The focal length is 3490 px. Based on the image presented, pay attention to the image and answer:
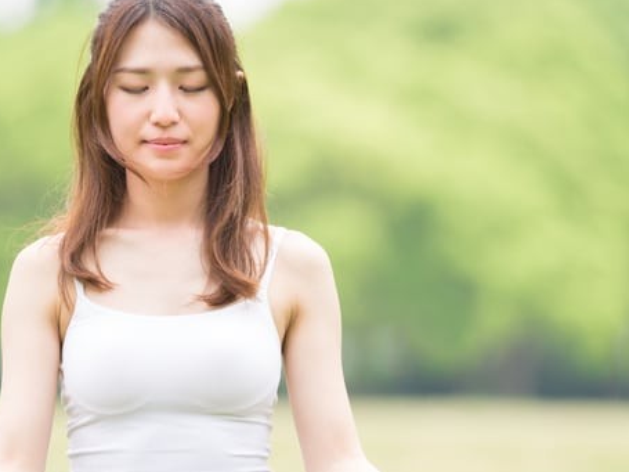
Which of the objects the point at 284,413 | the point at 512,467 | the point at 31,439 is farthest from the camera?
the point at 284,413

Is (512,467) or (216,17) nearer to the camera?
(216,17)

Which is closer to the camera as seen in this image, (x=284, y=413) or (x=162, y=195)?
(x=162, y=195)

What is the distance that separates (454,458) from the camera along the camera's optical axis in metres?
41.8

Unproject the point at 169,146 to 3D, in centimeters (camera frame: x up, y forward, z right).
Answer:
(25, 956, -40)

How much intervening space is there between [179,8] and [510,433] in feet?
147

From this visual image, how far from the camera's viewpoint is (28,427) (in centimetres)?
952

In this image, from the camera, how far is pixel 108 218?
32.7 ft

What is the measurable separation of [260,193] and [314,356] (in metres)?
0.51

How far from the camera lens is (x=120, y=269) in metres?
9.68

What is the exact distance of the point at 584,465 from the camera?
1593 inches

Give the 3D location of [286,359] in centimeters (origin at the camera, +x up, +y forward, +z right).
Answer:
(-35, 994, -8)

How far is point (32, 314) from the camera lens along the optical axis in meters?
9.64

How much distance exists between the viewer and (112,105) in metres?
9.63

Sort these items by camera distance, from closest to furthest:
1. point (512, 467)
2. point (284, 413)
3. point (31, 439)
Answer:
1. point (31, 439)
2. point (512, 467)
3. point (284, 413)

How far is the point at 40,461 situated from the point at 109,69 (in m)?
1.10

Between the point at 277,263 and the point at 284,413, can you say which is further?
the point at 284,413

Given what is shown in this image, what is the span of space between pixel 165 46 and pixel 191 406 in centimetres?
101

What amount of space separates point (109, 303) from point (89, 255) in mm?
217

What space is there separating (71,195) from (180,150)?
0.60 meters

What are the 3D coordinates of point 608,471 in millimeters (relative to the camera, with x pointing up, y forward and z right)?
(-2622, 38862, 3286)

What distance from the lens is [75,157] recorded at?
33.1ft

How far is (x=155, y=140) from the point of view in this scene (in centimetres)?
954
